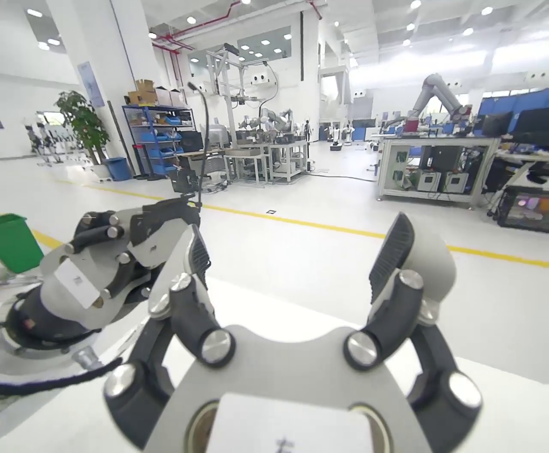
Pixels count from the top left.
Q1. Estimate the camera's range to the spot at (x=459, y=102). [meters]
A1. 2.531 m

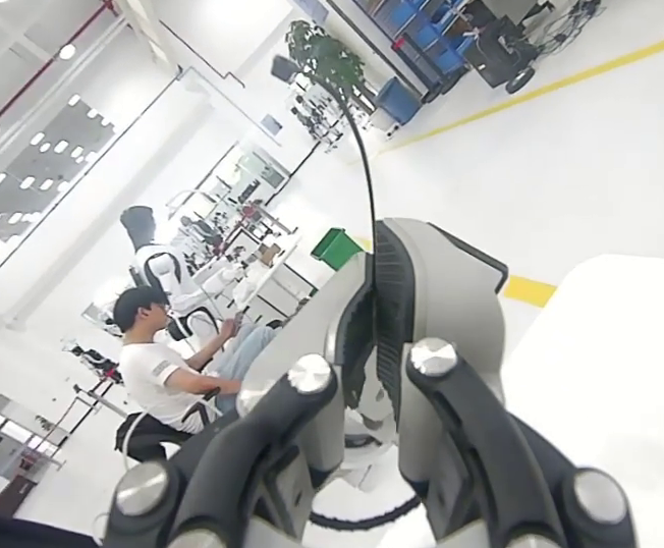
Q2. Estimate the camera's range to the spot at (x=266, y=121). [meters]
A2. 8.036 m

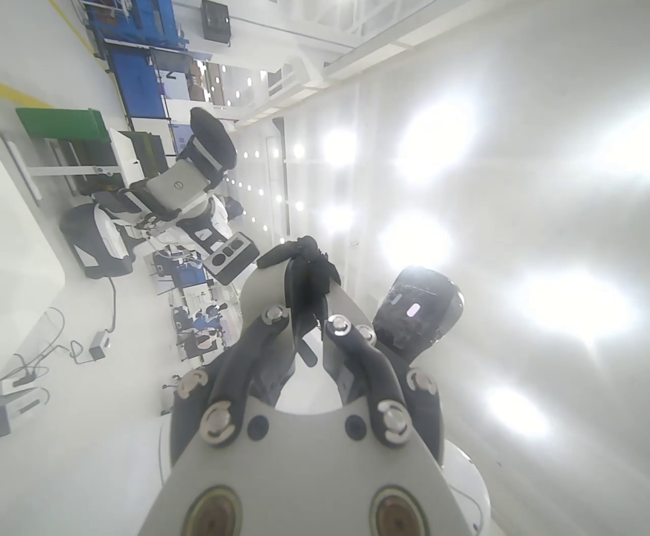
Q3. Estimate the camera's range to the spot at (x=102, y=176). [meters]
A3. 2.448 m

